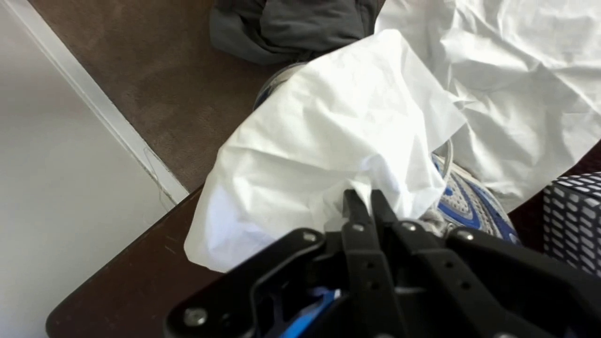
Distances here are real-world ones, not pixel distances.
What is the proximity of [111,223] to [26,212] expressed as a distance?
19.0cm

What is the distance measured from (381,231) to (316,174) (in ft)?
0.15

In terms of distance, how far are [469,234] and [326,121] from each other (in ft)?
0.27

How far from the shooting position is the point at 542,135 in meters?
0.27

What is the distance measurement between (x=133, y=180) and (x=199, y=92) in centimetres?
33.8

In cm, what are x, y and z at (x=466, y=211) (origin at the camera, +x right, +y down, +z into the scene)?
(11.1, 2.7, 23.5)

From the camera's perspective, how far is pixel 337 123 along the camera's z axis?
0.17 metres

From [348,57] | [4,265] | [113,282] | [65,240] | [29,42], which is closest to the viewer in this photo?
[348,57]

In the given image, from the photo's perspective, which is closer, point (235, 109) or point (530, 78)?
point (530, 78)

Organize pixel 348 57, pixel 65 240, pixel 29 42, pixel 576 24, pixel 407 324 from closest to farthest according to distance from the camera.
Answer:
1. pixel 407 324
2. pixel 348 57
3. pixel 576 24
4. pixel 65 240
5. pixel 29 42

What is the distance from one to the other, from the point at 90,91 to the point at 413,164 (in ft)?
4.00

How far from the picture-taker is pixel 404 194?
0.568 ft

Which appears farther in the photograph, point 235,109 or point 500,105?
point 235,109

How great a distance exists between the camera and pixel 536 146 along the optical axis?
27.2 cm

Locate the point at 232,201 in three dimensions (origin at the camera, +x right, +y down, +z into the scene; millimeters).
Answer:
(-34, 15, 167)

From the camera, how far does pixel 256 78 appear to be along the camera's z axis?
105.9 centimetres

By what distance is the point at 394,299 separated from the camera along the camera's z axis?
0.273ft

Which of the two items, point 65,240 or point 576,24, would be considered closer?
point 576,24

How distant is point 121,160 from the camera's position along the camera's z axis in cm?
106.5

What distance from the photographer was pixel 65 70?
108.9cm

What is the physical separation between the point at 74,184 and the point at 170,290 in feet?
2.22

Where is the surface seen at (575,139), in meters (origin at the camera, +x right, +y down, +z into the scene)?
(0.211, -0.025, 0.266)

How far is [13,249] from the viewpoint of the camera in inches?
25.65
